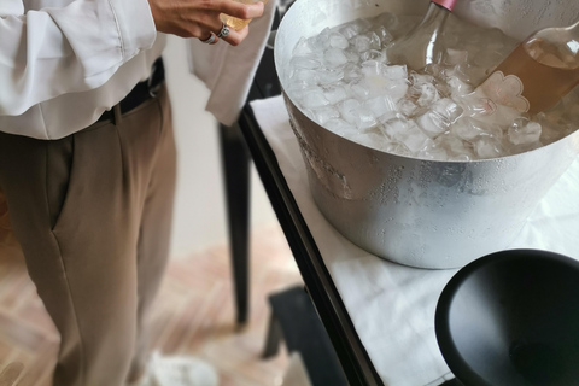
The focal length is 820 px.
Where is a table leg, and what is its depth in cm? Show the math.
Pixel: (237, 210)
Opposite edges: (234, 126), (241, 323)
Apparent size = sqrt((241 - 234)^2 + (323 - 126)^2) = 197 px
True size: about 49.2 cm
Depth = focal length * true size / apparent size = 820 * 49.2 / 197 = 204.8 cm
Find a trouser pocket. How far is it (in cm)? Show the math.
Pixel: (58, 175)
Opposite edges: (52, 228), (62, 139)
Apparent size = sqrt((62 - 52)^2 + (228 - 139)^2) = 90 px
True size: about 15.9 cm
Depth = focal length * true size / apparent size = 820 * 15.9 / 90 = 144.9 cm
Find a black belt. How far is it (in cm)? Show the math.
Pixel: (140, 92)
Opposite edges: (97, 121), (164, 69)
Apparent size = sqrt((164 - 97)^2 + (121 - 69)^2) = 85 px
True size: about 16.3 cm
Depth = focal length * true size / apparent size = 820 * 16.3 / 85 = 157.2 cm
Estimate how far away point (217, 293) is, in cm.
259.7
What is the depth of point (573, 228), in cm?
134.0
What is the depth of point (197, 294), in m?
2.583
